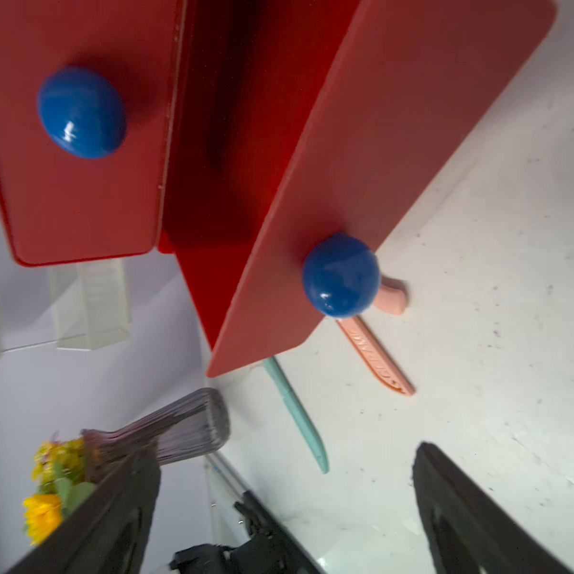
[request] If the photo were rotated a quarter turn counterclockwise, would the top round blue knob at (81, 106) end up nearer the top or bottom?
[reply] Bottom.
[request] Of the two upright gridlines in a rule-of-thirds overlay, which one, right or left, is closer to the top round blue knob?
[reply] Left.
